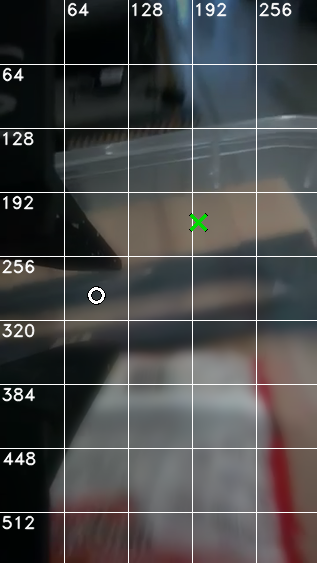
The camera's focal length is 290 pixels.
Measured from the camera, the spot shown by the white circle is 10.0 in away.
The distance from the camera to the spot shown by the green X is 11.5 in.
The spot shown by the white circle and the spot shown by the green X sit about 5.0 in from each other.
